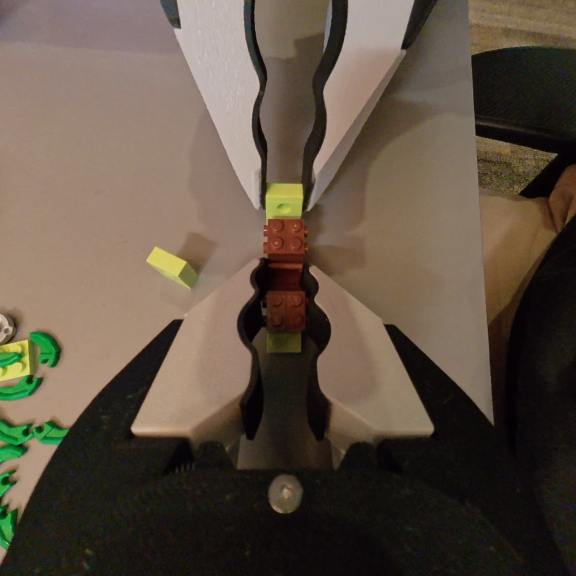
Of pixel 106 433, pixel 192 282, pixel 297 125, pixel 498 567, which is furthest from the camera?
pixel 297 125

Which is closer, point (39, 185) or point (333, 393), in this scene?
point (333, 393)

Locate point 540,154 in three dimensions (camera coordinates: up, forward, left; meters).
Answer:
(0.455, 0.998, -0.863)

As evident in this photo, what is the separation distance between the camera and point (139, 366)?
0.079 m

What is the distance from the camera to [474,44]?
114.2 centimetres

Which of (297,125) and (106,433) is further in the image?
(297,125)

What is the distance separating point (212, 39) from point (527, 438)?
19.0cm

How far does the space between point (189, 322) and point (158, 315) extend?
6.1 centimetres

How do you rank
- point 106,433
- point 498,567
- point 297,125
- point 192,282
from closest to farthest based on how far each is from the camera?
point 498,567 → point 106,433 → point 192,282 → point 297,125

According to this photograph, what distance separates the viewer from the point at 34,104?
170mm

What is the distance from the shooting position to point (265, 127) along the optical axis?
0.177m

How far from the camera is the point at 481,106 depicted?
22.5 cm

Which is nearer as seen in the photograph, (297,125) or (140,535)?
(140,535)

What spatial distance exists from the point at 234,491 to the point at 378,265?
0.134 meters

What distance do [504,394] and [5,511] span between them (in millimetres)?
240

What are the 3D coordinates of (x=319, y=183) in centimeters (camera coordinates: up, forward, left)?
(4.2, 11.9, -1.3)

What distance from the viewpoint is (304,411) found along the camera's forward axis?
0.138 metres

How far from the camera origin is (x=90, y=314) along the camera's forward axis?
0.470ft

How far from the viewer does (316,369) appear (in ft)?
0.258

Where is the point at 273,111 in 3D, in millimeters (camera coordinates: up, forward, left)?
(107, 180, 8)

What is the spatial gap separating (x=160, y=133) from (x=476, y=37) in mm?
1552

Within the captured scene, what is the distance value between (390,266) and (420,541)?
132mm

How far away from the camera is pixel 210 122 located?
0.575 feet
